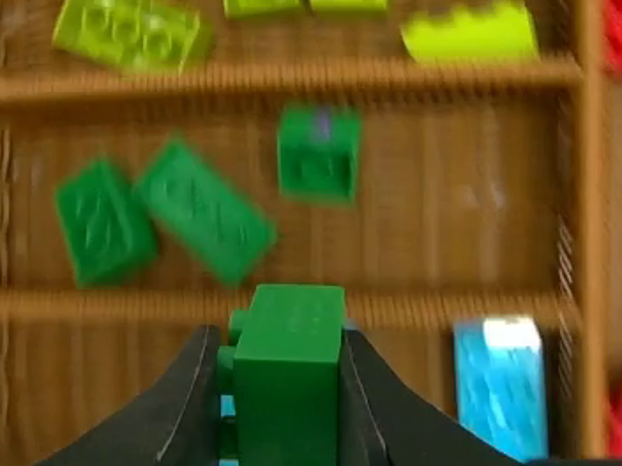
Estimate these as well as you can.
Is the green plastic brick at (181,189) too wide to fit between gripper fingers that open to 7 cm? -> no
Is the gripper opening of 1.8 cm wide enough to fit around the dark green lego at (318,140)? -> no
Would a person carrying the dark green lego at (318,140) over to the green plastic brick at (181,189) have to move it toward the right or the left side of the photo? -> left
